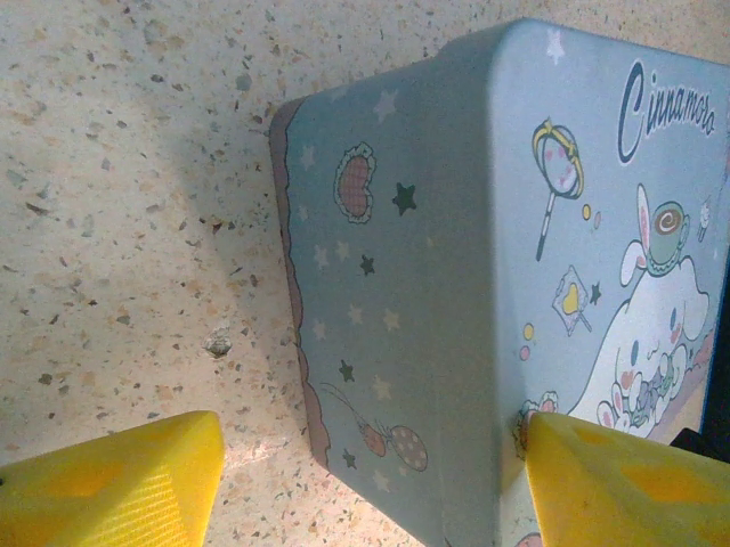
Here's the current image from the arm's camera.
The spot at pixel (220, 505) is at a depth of 13 centimetres.
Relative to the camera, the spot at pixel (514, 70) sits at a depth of 7 centimetres.
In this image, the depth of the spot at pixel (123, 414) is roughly 11 centimetres.
